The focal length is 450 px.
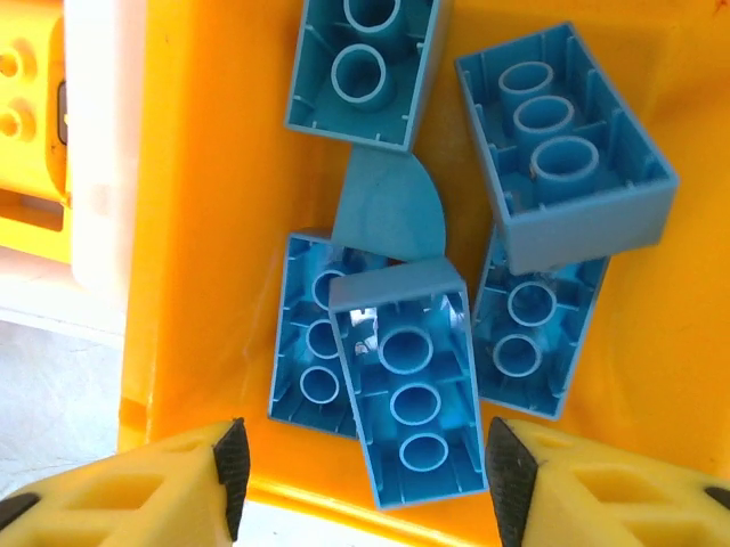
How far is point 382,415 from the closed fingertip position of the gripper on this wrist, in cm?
2.9

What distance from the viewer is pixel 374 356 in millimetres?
120

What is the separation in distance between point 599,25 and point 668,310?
8.4 centimetres

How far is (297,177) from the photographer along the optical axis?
0.444 feet

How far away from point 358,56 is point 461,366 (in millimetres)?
79

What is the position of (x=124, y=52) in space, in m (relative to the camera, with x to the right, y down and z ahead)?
(-0.043, -0.041, 0.082)

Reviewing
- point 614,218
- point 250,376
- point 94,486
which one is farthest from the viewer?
point 250,376

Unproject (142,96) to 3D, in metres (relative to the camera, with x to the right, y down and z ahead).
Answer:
(-0.041, -0.034, 0.084)

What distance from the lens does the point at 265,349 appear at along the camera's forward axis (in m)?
0.143

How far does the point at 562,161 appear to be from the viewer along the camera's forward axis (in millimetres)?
97

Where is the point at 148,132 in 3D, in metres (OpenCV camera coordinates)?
(-0.039, -0.026, 0.081)

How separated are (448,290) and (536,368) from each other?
47mm

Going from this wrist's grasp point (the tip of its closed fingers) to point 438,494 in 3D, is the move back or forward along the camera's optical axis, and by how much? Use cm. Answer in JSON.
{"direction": "forward", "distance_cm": 2.4}

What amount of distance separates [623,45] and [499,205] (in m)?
0.076

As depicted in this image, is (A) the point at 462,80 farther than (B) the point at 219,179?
Yes

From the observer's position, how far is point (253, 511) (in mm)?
192

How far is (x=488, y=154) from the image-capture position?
0.098 m

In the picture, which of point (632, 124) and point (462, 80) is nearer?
point (632, 124)

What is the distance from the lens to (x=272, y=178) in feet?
0.394

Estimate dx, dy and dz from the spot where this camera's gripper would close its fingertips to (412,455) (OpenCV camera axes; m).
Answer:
(0.013, 0.013, 0.027)

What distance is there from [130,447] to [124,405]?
10 mm

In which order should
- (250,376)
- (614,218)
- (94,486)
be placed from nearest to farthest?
(94,486), (614,218), (250,376)

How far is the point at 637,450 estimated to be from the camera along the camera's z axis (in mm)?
97

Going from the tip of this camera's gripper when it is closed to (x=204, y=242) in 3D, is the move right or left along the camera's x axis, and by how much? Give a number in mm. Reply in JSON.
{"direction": "left", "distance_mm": 35}

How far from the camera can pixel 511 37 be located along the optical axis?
0.130m

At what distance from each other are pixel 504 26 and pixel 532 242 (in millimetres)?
76

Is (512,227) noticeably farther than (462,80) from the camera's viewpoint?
No
